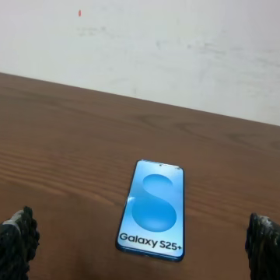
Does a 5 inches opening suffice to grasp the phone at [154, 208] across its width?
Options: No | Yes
Yes
